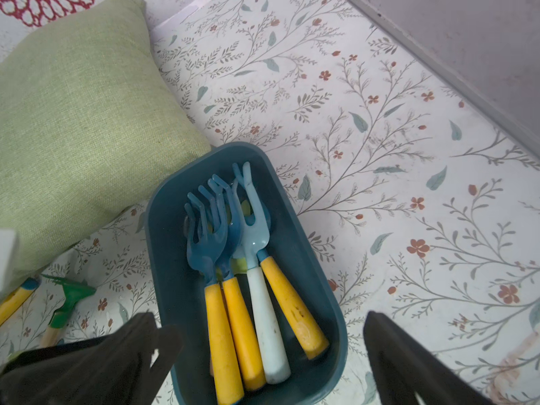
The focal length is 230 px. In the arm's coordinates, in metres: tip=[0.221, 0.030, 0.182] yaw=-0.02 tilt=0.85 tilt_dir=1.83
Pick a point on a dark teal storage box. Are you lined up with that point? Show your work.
Dark teal storage box: at (315, 377)
Where the gripper would land if lowered vertically: (305, 302)
Gap right in the picture ≈ 0.007 m
Gap up in the picture ≈ -0.056 m
Picture right, in the arm's axes = (cos(yaw), sin(yaw)) = (cos(-0.02), sin(-0.02)) = (1.000, -0.020)
Picture up, in the arm's axes = (-sin(yaw), cos(yaw)) = (0.020, 1.000)
Move = gap right * picture right + gap up * picture up = 0.007 * (1.000, -0.020) + (-0.056) * (0.020, 1.000) = (0.006, -0.056) m
Goal = tip + move = (0.221, 0.030) + (0.006, -0.056) = (0.227, -0.026) m
Length of the move = sqrt(0.006^2 + (-0.056)^2) = 0.056 m
Lined up (within 0.02 m)? 0.056 >= 0.02, so no
